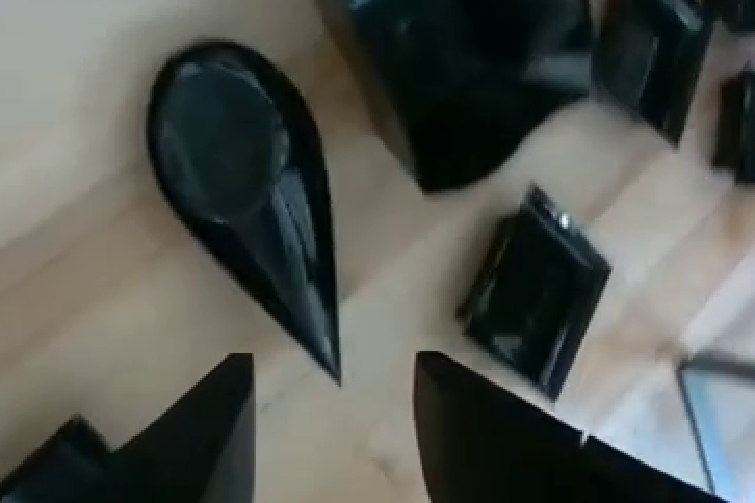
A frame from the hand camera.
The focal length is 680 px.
Do we move right or left to line up with the teardrop plate at pixel (244, 190)?
Left!
From the tips of the fingers, how far forward along the approach axis is the larger angular dish at pixel (466, 30)?
Estimated 12.9 cm.
What forward distance along the gripper's axis separates the fingertips from the teardrop plate at pixel (244, 190)?
The teardrop plate at pixel (244, 190) is 8.3 cm ahead.
